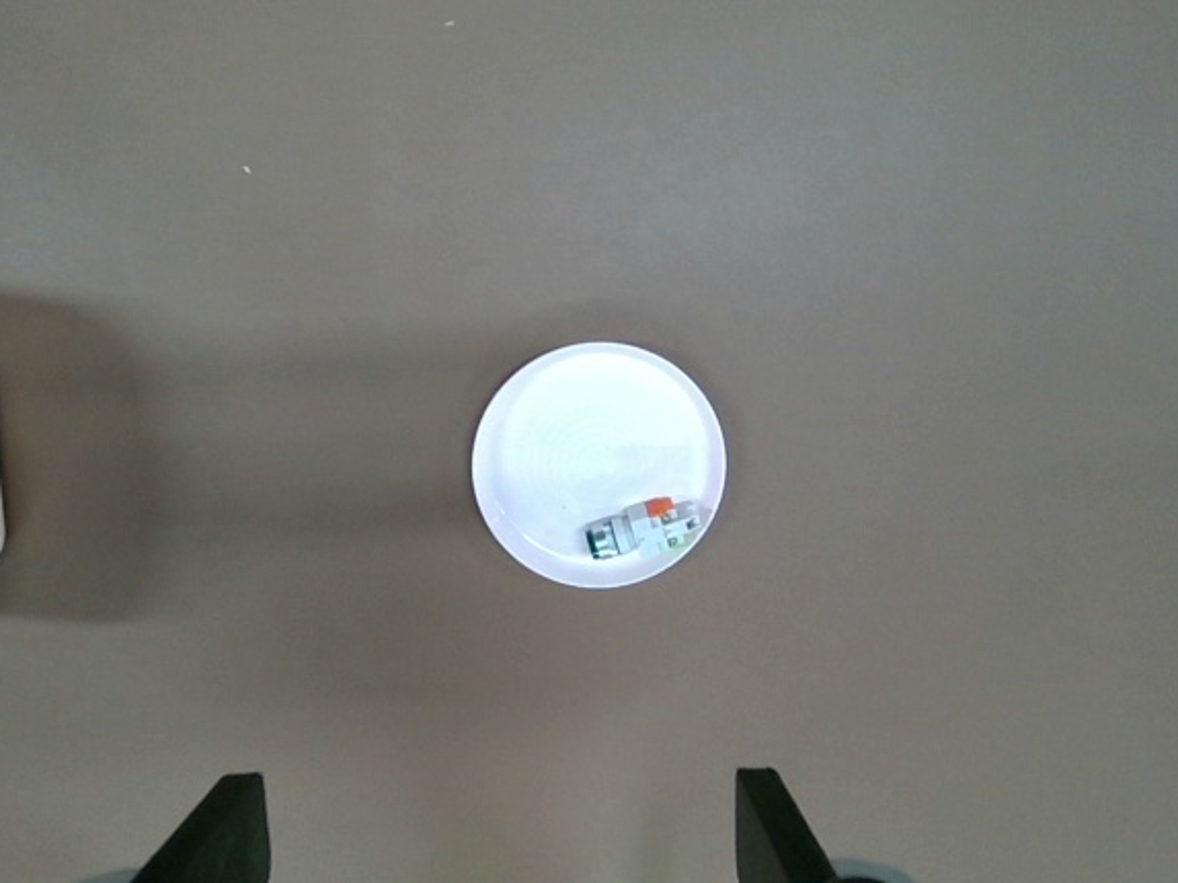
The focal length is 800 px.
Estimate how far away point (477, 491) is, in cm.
58.8
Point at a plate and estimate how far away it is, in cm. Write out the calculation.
Pixel: (571, 442)
Edges: (473, 466), (725, 466)
Size in pixels = 725 - 473 = 252 px
Actual size: about 18.6 cm
Depth = focal length * actual size / size in pixels = 800 * 18.6 / 252 = 59.0 cm
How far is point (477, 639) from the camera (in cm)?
64.1
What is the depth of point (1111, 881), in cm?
69.8
